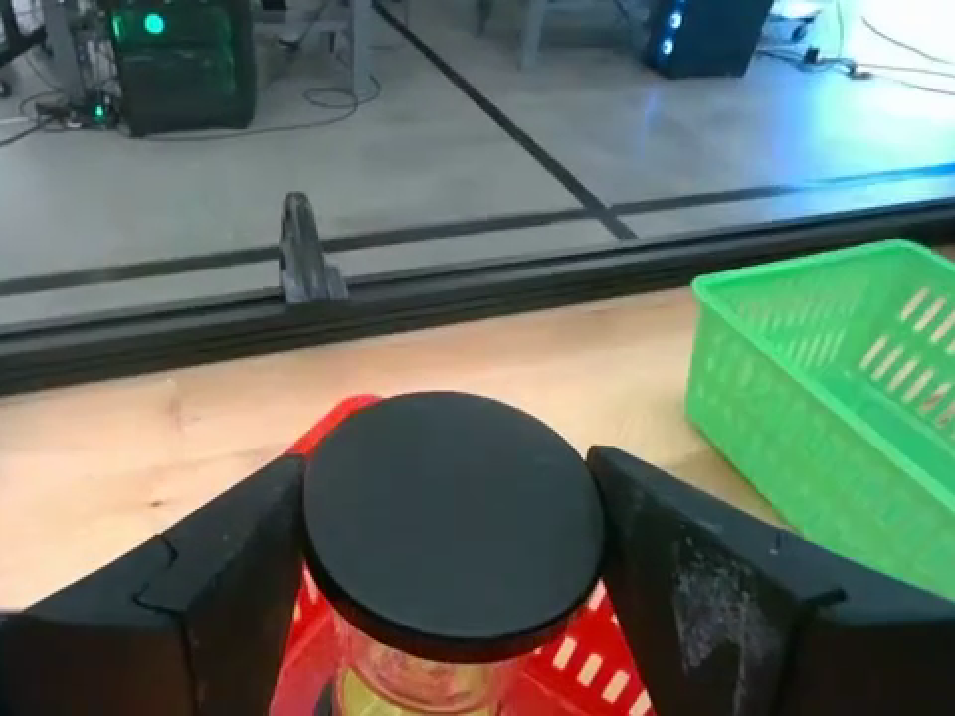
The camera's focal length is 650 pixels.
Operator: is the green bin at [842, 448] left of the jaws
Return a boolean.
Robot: False
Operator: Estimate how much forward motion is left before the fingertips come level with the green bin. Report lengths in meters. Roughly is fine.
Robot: 0.07
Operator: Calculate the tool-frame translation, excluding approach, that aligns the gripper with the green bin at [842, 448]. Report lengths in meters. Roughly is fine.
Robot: right: 0.12 / down: 0.03
